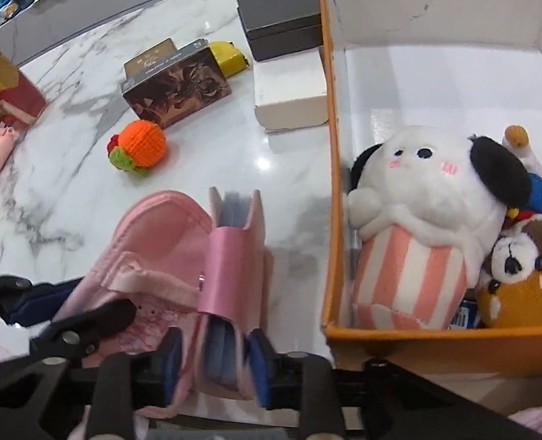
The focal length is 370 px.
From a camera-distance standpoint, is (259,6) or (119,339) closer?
(119,339)

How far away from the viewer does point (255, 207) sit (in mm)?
167

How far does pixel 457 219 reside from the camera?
15.2 centimetres

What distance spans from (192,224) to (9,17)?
2.360 m

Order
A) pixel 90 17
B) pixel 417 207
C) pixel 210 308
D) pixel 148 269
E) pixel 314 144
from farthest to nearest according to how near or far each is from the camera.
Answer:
pixel 90 17 → pixel 314 144 → pixel 148 269 → pixel 417 207 → pixel 210 308

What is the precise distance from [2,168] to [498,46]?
627mm

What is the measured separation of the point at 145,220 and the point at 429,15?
11.95 inches

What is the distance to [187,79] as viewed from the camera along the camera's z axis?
0.318m

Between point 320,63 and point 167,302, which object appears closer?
point 167,302

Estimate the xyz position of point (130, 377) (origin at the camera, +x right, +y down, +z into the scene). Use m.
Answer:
(-0.032, 0.036, 0.075)

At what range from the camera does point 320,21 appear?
28.0 centimetres

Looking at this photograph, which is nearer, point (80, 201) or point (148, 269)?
point (148, 269)

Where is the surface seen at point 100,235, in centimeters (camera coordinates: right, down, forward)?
(-14.8, 1.2, 30.2)

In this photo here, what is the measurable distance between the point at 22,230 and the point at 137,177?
0.156 metres

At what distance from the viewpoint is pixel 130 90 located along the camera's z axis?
0.991ft

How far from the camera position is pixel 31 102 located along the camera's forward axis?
442 millimetres

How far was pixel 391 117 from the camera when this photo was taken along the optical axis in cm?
28.0

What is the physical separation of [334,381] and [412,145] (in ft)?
0.443

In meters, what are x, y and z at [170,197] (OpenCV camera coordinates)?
(-0.052, -0.012, 0.191)

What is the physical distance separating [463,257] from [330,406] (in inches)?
4.61

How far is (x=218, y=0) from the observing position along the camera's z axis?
0.472 meters

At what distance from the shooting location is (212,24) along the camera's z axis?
436mm

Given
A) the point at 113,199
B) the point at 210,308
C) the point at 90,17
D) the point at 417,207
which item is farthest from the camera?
the point at 90,17
